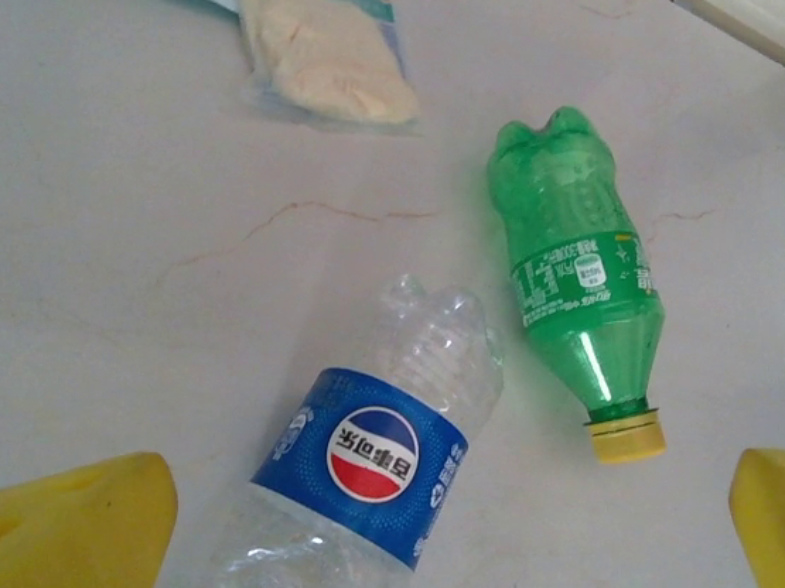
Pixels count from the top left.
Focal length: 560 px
**Question:** Scanning the gripper left-to-right across the camera view, does it line up with the bottle seen at (590,306) before or after crossing where it is now?
**Answer:** After

**Question:** If the image gets a direction arrow showing which way the gripper must move to reach the bottle seen at (590,306), does it point left or right?
**Answer:** Right

**Question:** Is the right half of the image free of the yellow cap seen at (634,437)?
**Answer:** No

**Question:** Tearing strips off a print of this image starting at its top, which of the bottle seen at (590,306) or the yellow cap seen at (634,437) is torn away first?
**Answer:** The bottle

